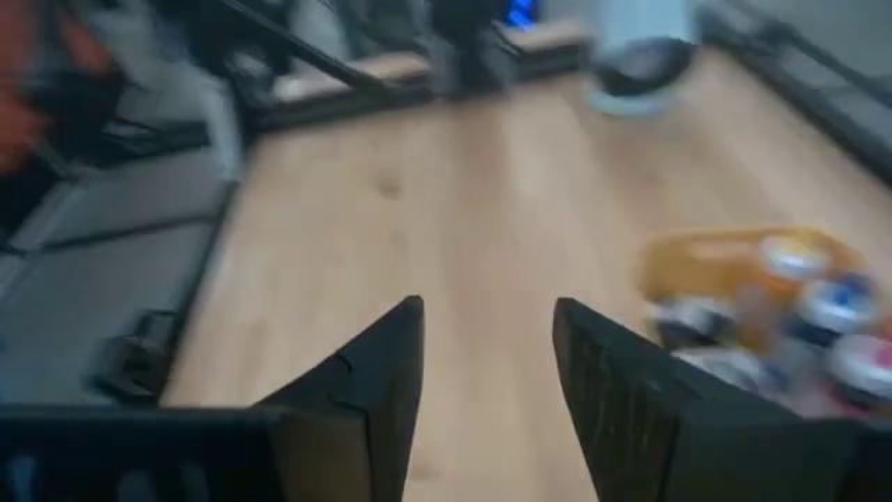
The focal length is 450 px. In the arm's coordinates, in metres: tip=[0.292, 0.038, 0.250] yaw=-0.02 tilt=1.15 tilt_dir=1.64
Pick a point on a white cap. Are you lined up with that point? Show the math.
White cap: pixel (859, 361)
Spot straight below the gripper: below the image
Error right in the image ≈ 0.190 m
Error up in the image ≈ 0.067 m
Image right, in the arm's axes = (cos(yaw), sin(yaw)) = (cos(-0.02), sin(-0.02)) = (1.000, -0.020)
Image up, in the arm's axes = (-sin(yaw), cos(yaw)) = (0.020, 1.000)
Move = error right × image right + error up × image up = 0.190 × (1.000, -0.020) + 0.067 × (0.020, 1.000) = (0.191, 0.063) m
Goal = tip + move = (0.292, 0.038) + (0.191, 0.063) = (0.483, 0.101) m
Length of the move = √(0.191² + 0.063²) = 0.201 m
Lined up (within 0.02 m)? 0.201 ≥ 0.02, so no
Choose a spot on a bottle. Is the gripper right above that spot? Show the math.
Bottle: pixel (790, 262)
Spot straight below the gripper: below the image
Error right in the image ≈ 0.187 m
Error up in the image ≈ 0.135 m
Image right, in the arm's axes = (cos(yaw), sin(yaw)) = (cos(-0.02), sin(-0.02)) = (1.000, -0.020)
Image up, in the arm's axes = (-sin(yaw), cos(yaw)) = (0.020, 1.000)
Move = error right × image right + error up × image up = 0.187 × (1.000, -0.020) + 0.135 × (0.020, 1.000) = (0.190, 0.131) m
Goal = tip + move = (0.292, 0.038) + (0.190, 0.131) = (0.482, 0.169) m
Length of the move = √(0.190² + 0.131²) = 0.231 m
Lined up (within 0.02 m)? 0.231 ≥ 0.02, so no
